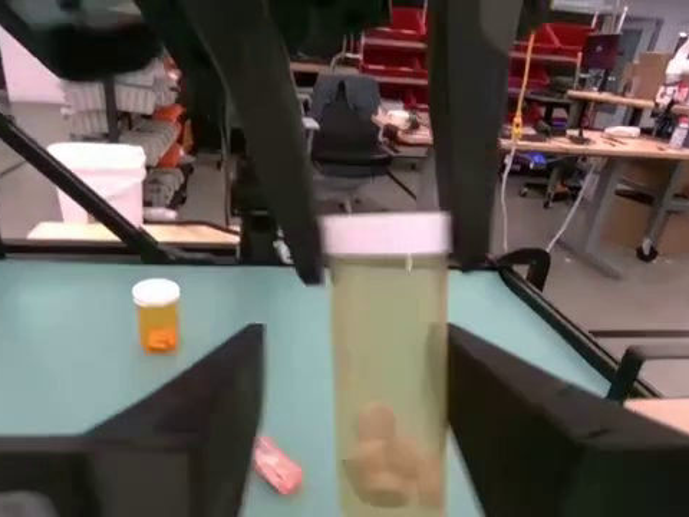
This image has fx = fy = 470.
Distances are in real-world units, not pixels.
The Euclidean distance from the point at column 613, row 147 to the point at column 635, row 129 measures 0.6 m.
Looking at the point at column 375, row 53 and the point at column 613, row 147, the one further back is the point at column 375, row 53.
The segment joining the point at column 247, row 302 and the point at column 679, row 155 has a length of 2.9 m.
